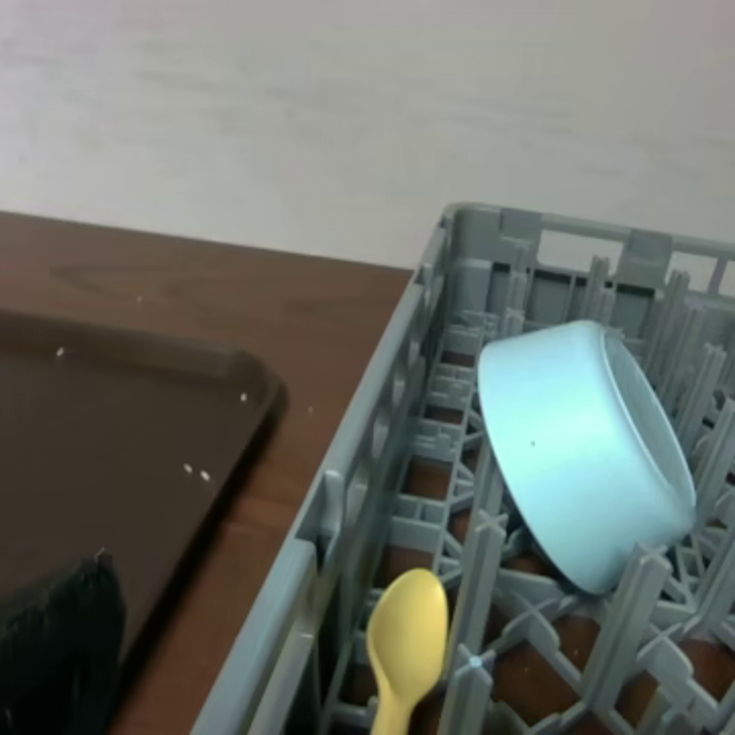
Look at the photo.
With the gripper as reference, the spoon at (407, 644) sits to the left.
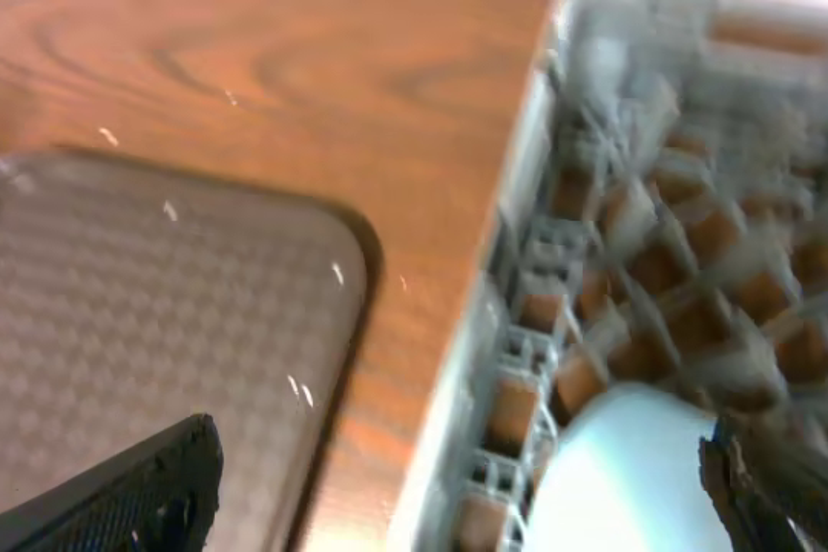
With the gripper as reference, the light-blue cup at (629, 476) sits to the right.
